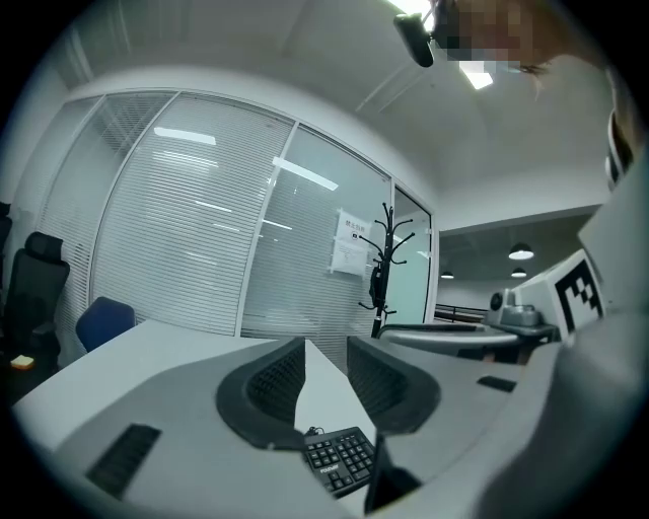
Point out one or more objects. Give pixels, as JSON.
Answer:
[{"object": "keyboard", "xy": [341, 458]}]

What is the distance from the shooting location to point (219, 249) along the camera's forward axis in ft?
2.47

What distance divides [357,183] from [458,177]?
1776 mm

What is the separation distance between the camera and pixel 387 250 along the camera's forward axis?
0.94 metres

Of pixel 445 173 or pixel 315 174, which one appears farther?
pixel 445 173

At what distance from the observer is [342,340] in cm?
106.9

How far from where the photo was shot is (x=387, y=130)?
156.2cm

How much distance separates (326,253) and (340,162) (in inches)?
31.80

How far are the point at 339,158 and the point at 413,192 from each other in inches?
41.69

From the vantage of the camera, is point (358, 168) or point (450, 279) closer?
point (358, 168)

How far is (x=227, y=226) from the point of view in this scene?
777 millimetres

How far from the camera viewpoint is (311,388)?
1.488ft

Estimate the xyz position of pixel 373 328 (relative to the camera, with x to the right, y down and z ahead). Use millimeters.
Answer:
(299, 429, 881)

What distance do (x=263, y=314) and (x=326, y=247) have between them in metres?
0.60

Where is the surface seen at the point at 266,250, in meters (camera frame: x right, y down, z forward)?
(-0.358, -0.057, 0.880)

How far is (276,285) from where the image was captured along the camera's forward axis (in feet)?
2.93

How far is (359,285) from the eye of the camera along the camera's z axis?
116.6 centimetres
